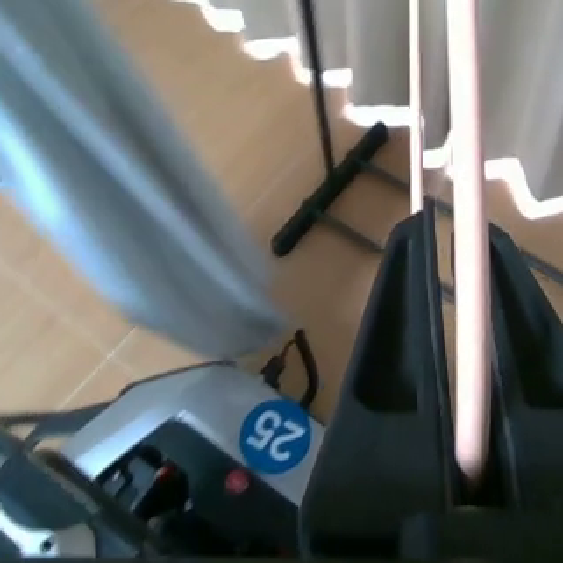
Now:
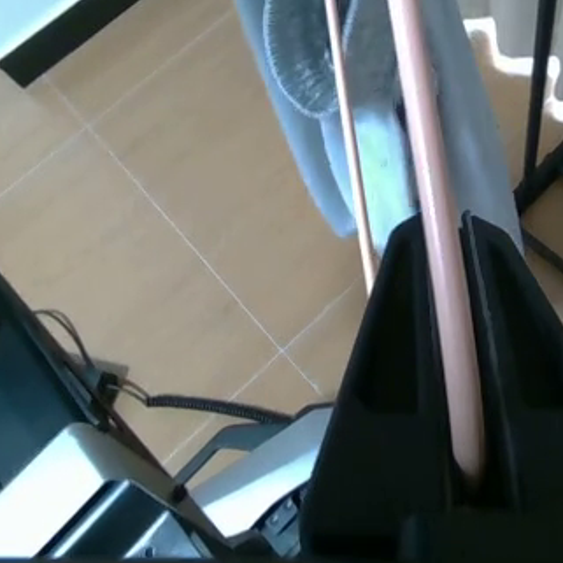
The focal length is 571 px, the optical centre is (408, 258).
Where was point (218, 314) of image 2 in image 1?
[39, 329]
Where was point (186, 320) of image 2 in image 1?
[4, 339]
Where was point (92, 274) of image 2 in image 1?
out of view
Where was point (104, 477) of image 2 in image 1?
out of view
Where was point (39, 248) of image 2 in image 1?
out of view
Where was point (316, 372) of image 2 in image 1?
[146, 369]
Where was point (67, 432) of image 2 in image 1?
out of view
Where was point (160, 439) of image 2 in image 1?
out of view
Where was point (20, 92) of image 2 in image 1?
out of view
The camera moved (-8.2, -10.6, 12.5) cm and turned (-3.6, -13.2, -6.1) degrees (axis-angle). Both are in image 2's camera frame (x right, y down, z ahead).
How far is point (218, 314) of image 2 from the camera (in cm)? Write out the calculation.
Match in image 1: (39, 329)
Lens distortion: small
Without the rotation = (39, 329) rotated by (3.6, 13.2, 6.1) degrees = (202, 258)
Shift in y = 258 - 314 = -56 px
Pixels from centre = 258 - 258 = 0 px
Depth = (focal length · move down - pixels from centre · move ahead) / shift = (571 · (-10.6) - 0 · 12.5) / (-56) = (-6052.6 - 0) / (-56) = -6052.6 / (-56) = 108.1 cm
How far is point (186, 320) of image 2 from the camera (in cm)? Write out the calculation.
Match in image 1: (4, 339)
Lens distortion: too large to triangulate
Estimated depth ≈ 108.7 cm
